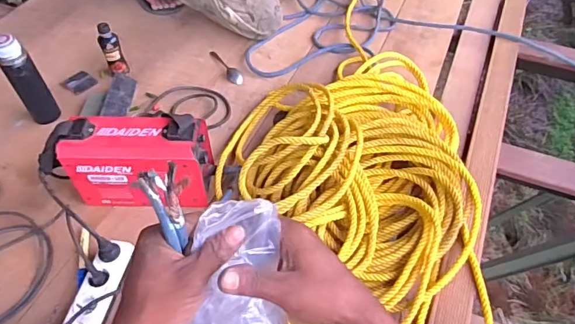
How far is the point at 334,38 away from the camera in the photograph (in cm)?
135.9

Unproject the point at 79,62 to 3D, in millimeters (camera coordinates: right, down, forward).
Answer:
(-575, -275, 1287)

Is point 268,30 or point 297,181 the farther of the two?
point 268,30

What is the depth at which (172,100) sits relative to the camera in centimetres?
118.6

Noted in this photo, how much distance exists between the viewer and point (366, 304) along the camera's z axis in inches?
14.60

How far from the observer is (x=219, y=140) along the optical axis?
1.102 metres

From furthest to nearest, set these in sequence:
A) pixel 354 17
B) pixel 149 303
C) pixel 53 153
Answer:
pixel 354 17, pixel 53 153, pixel 149 303

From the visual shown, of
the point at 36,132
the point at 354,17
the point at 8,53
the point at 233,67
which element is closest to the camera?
the point at 8,53

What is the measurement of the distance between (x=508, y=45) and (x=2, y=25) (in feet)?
4.858

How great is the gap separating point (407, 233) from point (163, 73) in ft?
2.657

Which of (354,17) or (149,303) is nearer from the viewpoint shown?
(149,303)

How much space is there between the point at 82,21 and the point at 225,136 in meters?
0.689

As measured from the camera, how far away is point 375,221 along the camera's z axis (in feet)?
2.829

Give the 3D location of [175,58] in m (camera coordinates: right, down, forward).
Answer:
(-0.322, -0.296, 1.327)

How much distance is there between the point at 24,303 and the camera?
844 mm

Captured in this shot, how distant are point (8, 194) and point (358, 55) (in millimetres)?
924

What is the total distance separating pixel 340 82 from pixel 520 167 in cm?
47.7

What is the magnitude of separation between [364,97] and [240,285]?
809 mm

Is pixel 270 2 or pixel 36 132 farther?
pixel 270 2

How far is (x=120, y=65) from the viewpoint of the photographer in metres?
1.229

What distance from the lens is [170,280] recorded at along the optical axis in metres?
0.345

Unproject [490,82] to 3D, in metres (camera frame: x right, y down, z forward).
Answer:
(0.545, -0.211, 1.186)

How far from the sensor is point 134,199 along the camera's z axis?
0.959m
